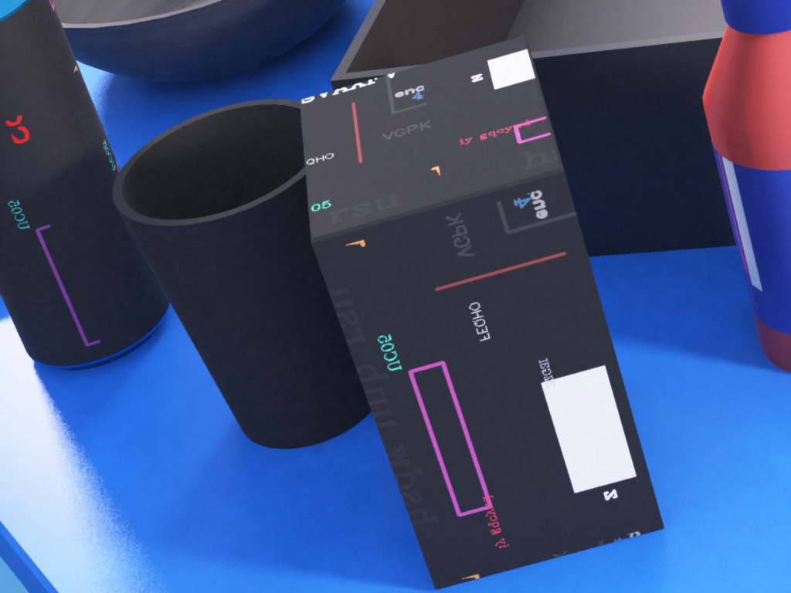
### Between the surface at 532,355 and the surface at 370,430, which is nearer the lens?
The surface at 532,355.

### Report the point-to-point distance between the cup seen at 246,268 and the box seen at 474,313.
99 mm.

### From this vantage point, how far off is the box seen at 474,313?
574 mm.

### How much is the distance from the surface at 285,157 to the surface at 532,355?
144 mm.

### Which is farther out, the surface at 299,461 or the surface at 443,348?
The surface at 299,461.

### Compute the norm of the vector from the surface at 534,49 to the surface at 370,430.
223 mm.

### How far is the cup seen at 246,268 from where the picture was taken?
649 mm.

